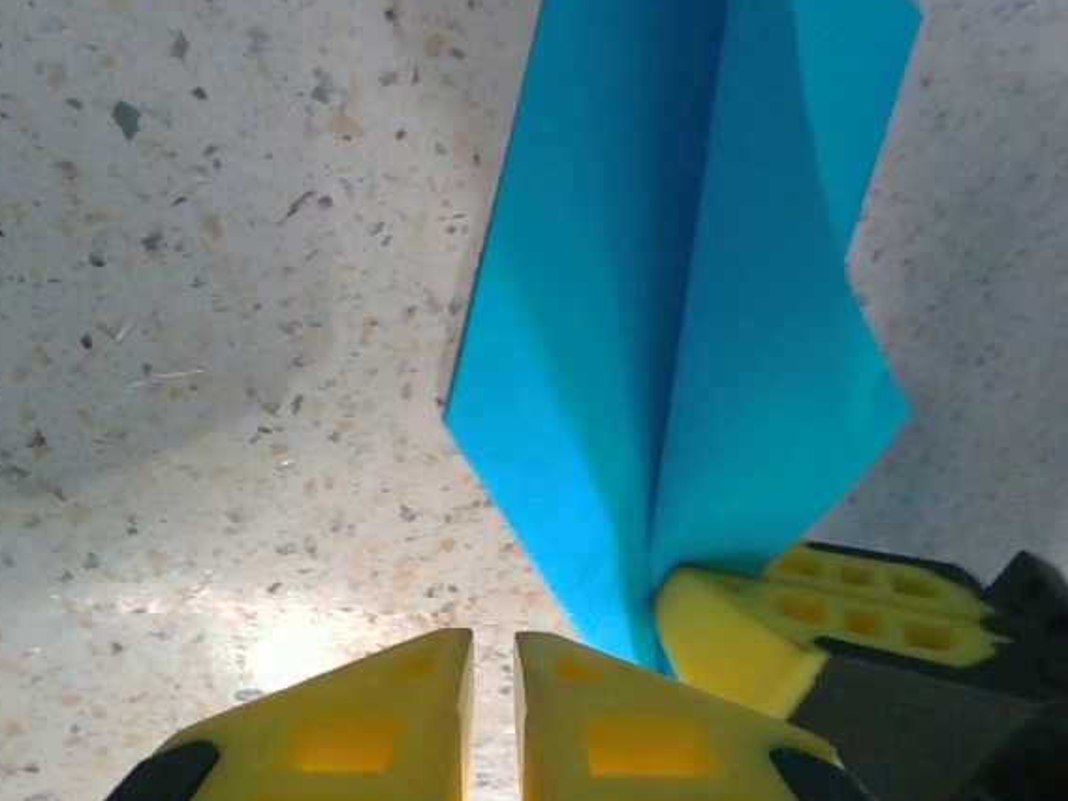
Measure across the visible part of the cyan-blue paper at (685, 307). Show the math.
Actual size ≈ 6.6 cm
Edge pixels: (472, 300), (859, 313)
Apparent size = √((859 - 472)² + (313 - 300)²) = 387 px
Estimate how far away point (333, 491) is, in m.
0.12
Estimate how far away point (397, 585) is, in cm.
13.5
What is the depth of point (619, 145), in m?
0.13
